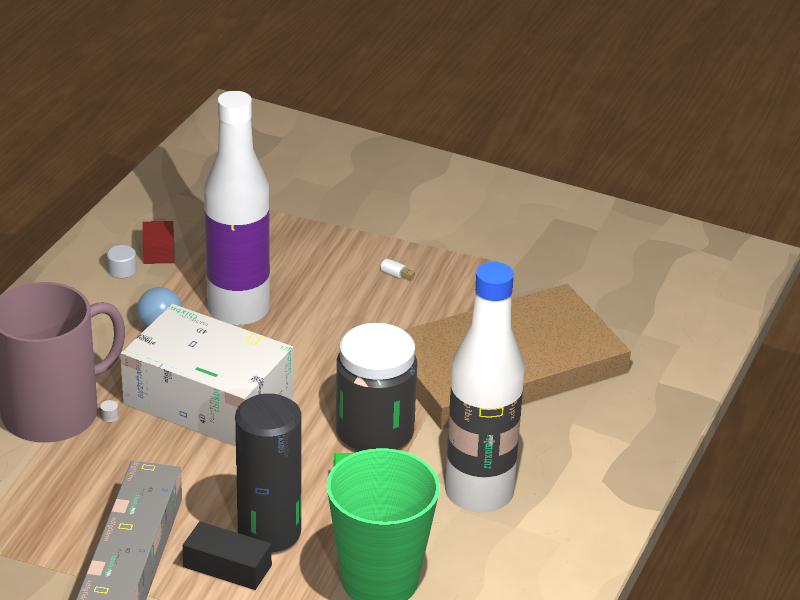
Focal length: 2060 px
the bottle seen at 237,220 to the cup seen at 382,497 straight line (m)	0.34
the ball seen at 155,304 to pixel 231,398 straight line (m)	0.17
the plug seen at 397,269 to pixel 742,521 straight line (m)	0.94
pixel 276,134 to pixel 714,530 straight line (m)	0.90
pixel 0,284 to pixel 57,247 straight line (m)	1.12
